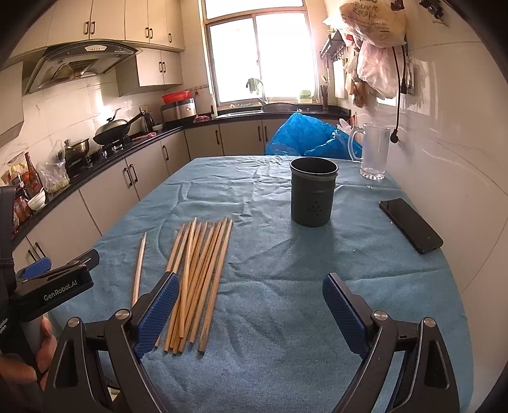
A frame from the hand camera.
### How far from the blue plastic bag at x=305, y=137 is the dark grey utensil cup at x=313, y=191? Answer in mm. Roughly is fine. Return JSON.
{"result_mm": 657}

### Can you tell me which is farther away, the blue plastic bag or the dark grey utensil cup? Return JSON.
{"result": "blue plastic bag"}

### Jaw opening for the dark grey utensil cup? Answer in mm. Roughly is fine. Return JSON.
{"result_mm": 72}

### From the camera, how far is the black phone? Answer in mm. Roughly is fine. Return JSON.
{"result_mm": 283}

